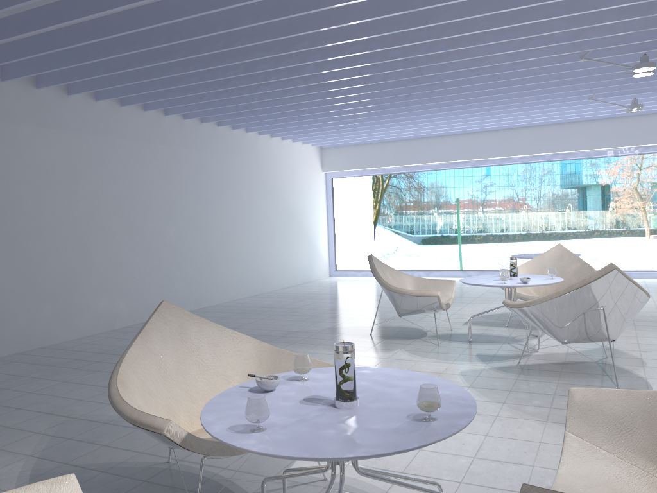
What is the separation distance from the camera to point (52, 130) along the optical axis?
5575 mm

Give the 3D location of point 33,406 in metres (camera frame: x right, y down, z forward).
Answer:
(-1.85, 1.00, 3.57)

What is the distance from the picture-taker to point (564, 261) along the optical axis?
5.65 m

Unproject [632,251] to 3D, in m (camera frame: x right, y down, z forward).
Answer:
(5.42, 0.10, 10.14)

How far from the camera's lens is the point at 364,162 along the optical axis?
10396 mm

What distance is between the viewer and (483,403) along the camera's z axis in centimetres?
327

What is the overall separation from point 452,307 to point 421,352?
231cm

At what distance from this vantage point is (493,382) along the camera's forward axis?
3676 millimetres

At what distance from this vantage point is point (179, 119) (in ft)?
23.7

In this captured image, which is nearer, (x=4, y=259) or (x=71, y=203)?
(x=4, y=259)

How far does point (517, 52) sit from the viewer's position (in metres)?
5.14

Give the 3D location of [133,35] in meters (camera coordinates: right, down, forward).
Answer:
(-1.50, -1.63, 4.39)

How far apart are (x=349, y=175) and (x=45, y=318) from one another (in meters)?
6.42

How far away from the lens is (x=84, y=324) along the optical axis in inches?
231

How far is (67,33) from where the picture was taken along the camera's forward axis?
166 inches

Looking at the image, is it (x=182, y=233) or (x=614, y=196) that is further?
(x=614, y=196)

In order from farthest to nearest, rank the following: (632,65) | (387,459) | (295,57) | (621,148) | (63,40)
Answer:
(621,148), (632,65), (295,57), (63,40), (387,459)

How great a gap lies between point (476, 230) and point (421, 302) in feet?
22.8

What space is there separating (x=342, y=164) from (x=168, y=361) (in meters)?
8.45

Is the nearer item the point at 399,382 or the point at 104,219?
the point at 399,382

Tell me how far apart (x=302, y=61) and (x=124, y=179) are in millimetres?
2662

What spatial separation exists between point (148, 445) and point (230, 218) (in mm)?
5490

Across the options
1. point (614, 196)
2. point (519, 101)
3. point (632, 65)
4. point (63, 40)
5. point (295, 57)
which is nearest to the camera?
point (63, 40)
